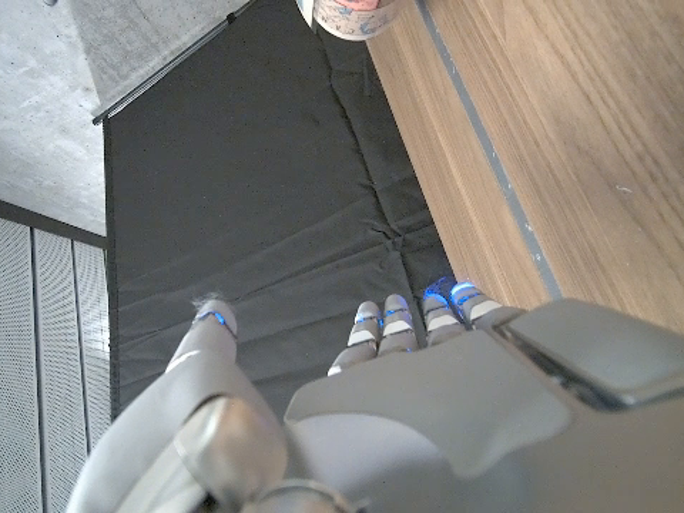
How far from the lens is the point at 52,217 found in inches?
55.63

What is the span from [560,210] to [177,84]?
1074 mm

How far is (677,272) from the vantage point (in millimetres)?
164

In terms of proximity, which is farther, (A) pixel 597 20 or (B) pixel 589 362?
(A) pixel 597 20

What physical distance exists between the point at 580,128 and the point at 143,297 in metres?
0.917

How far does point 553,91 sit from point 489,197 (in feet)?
0.416

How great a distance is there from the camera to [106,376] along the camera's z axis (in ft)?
4.750

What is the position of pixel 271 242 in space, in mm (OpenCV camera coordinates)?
(-171, -28, 739)

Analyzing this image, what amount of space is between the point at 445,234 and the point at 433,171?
0.091m

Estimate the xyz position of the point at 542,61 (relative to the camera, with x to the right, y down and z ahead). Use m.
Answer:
(0.116, -0.105, 0.208)

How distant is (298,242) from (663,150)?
61.4cm

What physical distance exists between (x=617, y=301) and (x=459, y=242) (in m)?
0.255

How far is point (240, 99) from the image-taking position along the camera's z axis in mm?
859

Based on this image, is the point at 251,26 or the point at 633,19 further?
the point at 251,26

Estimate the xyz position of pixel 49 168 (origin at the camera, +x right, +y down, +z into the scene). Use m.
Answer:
(-1.193, -0.328, 1.167)

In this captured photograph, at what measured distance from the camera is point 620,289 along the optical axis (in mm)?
201

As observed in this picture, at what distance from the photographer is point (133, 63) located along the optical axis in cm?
94.9

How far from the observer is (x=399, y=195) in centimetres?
67.5

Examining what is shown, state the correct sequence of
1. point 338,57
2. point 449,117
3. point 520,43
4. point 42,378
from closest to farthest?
point 520,43
point 449,117
point 338,57
point 42,378

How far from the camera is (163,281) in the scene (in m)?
0.792

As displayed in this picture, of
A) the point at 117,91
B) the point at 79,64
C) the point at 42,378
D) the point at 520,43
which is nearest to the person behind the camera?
the point at 520,43

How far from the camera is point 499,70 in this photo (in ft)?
0.827

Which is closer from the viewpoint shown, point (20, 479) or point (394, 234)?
point (394, 234)
